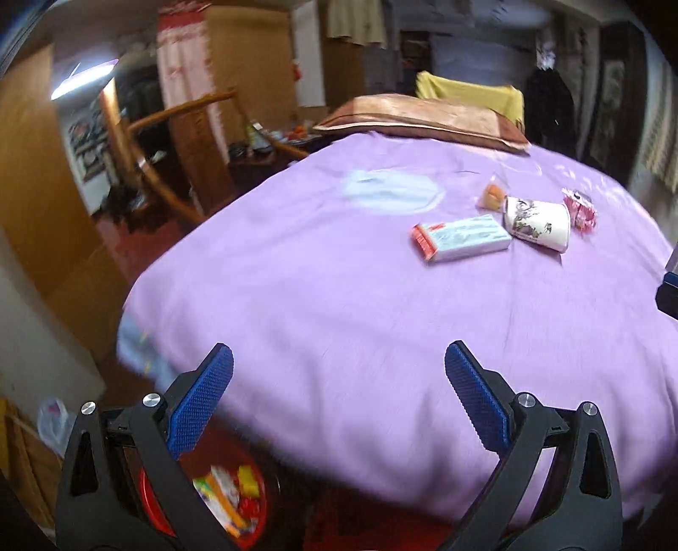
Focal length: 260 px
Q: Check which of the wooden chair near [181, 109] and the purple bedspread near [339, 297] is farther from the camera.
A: The wooden chair.
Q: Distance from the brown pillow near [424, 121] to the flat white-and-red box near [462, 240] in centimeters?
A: 50.5 centimetres.
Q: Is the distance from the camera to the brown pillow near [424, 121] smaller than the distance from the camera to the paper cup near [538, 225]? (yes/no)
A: No.
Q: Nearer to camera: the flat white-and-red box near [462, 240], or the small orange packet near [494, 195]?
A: The flat white-and-red box.
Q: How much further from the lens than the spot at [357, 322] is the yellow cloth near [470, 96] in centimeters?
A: 79.8 centimetres.
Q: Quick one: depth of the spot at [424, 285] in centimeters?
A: 22.0 centimetres.
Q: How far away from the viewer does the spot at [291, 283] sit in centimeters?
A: 22.2 centimetres.
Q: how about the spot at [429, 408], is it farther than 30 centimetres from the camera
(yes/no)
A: No.
